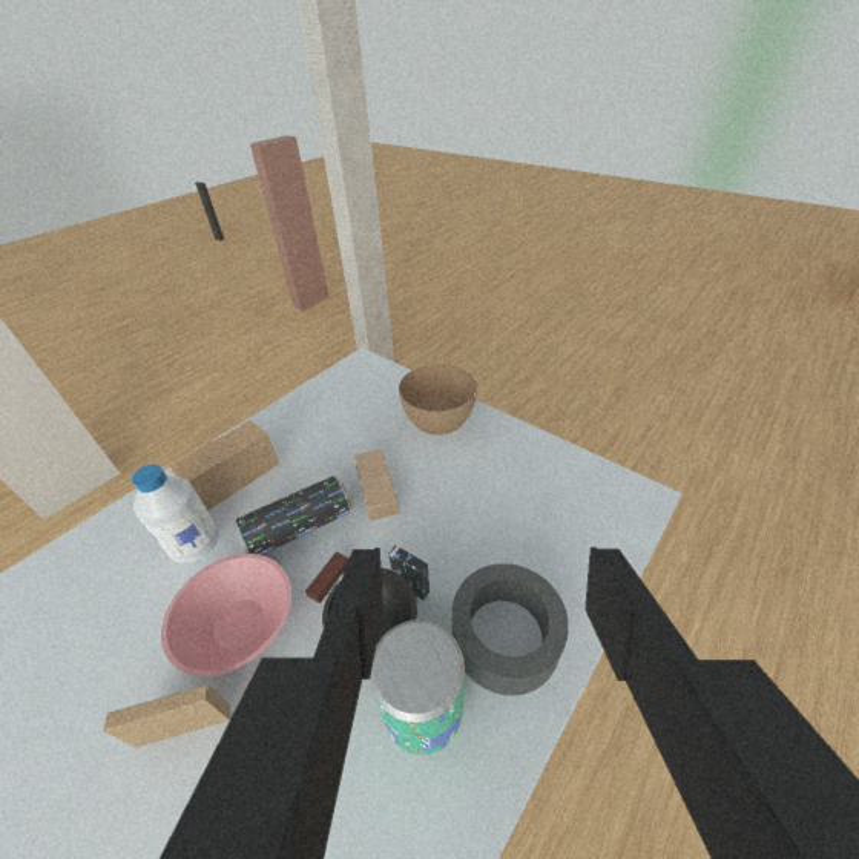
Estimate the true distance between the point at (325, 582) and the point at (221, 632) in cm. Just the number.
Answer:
12
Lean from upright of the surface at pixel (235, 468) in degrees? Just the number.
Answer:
0
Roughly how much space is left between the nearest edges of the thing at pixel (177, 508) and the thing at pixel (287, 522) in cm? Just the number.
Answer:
3
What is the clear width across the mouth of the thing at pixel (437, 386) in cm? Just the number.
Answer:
12
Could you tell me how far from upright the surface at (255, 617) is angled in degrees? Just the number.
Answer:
88
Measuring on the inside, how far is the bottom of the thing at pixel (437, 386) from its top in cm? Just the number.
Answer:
6
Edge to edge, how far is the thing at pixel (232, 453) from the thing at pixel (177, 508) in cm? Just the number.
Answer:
1
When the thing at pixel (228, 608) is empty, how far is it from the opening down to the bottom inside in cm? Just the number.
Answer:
3
